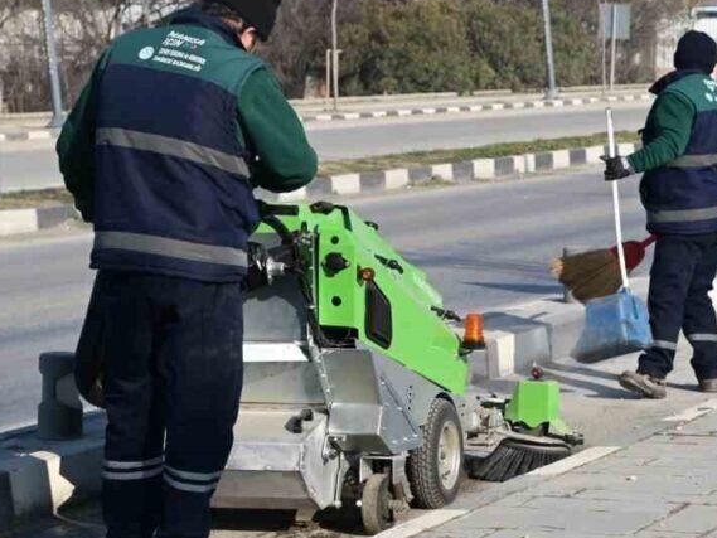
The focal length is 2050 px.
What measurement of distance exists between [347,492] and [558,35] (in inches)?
2174

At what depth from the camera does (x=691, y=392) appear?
966 cm

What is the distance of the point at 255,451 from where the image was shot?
6.44m

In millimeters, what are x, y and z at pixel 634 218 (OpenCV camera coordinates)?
(2688, -491, 19876)

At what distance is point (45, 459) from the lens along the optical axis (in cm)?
726

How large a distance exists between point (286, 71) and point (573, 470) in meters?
48.2

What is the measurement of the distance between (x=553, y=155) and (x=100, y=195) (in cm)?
2240

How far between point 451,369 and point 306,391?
729mm

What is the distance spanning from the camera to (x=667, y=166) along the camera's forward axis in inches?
363

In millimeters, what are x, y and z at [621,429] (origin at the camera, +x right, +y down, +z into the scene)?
(1129, 686, 8747)

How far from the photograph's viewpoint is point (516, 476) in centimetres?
772

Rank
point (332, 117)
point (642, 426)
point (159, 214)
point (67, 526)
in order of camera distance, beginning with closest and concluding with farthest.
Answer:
point (159, 214) → point (67, 526) → point (642, 426) → point (332, 117)

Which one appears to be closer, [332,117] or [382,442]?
[382,442]

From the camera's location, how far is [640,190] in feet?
31.1

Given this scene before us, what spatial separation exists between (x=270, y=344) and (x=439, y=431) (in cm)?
74

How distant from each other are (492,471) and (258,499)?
1.49 metres

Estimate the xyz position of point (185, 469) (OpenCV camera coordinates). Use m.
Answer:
(-0.49, 0.57, 5.87)

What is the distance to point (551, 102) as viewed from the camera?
49.6 metres

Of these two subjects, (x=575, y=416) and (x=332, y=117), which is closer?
(x=575, y=416)

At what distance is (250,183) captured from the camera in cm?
585

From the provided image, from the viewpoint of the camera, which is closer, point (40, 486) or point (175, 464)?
point (175, 464)

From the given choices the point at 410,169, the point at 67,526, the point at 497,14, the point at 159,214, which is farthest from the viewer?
the point at 497,14

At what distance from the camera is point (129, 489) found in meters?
6.05
